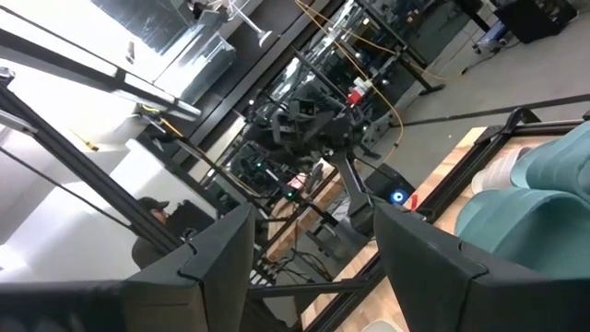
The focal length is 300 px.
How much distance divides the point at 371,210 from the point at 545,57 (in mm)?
3081

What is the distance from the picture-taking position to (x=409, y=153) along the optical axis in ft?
11.63

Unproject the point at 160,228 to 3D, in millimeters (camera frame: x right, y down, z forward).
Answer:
(-306, 150, 690)

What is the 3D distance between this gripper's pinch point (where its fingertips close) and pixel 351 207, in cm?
64.1

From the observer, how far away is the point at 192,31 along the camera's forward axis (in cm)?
317.1

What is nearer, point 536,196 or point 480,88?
point 536,196

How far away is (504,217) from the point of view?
26.4cm

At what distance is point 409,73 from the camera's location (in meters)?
4.83

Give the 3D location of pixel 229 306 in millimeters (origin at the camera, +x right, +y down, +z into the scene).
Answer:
(-16, 36, 76)

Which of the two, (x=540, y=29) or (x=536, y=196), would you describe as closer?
(x=536, y=196)

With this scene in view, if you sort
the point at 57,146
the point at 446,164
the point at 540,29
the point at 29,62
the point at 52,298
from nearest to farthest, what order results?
the point at 52,298, the point at 57,146, the point at 446,164, the point at 29,62, the point at 540,29

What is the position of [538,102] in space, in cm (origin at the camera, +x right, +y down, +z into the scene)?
(187.7, -46.2, 226.6)

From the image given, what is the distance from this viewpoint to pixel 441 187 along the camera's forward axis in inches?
29.94

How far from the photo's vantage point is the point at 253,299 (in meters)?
0.70

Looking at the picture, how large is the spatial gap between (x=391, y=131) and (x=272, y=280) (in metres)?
3.57

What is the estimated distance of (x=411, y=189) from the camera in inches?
82.11

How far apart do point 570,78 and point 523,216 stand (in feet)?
9.00

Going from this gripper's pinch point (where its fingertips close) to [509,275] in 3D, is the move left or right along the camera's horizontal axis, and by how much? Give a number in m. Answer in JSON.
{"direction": "right", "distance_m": 0.033}

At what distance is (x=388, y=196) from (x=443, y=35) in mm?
3822

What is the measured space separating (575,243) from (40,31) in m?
1.91

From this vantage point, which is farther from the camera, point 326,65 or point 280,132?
point 326,65

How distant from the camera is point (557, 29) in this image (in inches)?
109.64

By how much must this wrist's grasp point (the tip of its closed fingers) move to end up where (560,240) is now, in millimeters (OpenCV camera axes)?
(214, 46, 140)

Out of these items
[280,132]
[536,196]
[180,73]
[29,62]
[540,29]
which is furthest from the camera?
[180,73]

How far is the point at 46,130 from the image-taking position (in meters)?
0.66

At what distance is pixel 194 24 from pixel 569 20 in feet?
11.73

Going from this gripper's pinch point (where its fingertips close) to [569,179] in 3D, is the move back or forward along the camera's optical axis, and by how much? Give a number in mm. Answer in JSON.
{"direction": "forward", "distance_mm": 134}
